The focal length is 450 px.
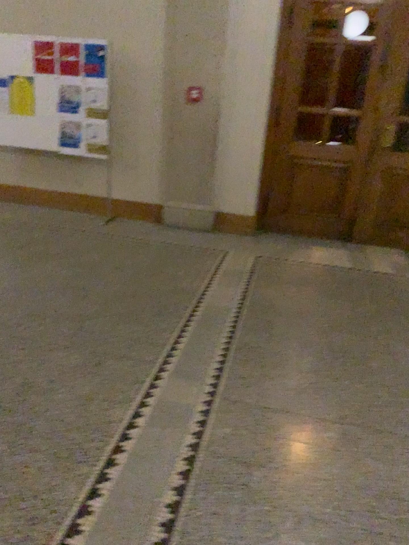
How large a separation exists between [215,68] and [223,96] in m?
0.29

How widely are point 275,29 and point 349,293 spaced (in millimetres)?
2813

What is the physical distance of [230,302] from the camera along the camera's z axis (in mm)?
3475

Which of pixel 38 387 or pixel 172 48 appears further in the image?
pixel 172 48

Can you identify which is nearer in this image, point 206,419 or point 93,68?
point 206,419

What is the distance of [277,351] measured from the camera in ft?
9.27

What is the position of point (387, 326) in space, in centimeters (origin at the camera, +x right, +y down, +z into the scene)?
(135, 44, 332)

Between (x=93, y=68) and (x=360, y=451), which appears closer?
(x=360, y=451)

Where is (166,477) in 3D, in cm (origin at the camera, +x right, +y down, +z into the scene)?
(-15, 84, 180)

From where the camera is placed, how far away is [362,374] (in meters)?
2.65

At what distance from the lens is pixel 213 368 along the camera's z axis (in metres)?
2.59

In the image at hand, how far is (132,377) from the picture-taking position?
244 cm

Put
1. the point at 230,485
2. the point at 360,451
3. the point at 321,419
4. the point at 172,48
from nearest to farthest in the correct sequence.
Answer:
1. the point at 230,485
2. the point at 360,451
3. the point at 321,419
4. the point at 172,48

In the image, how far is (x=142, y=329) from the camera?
2.94 metres

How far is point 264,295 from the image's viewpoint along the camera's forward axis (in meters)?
3.64

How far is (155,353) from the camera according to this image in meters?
2.68

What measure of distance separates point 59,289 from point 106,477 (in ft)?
6.23

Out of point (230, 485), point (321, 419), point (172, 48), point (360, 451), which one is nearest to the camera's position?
point (230, 485)

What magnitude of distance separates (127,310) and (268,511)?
179 centimetres

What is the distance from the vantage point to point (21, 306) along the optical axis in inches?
121

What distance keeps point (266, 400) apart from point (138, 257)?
2.27 metres

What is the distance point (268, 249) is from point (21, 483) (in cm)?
361

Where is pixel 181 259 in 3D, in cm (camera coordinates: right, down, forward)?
(-22, -6, 430)
